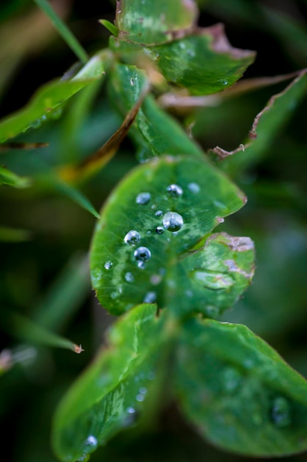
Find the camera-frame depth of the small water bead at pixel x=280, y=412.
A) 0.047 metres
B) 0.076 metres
B
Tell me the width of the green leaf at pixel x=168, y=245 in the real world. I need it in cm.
1.5 centimetres
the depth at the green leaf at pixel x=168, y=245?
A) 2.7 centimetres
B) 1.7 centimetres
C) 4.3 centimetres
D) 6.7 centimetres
D
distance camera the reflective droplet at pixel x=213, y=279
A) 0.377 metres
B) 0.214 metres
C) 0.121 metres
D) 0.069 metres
D
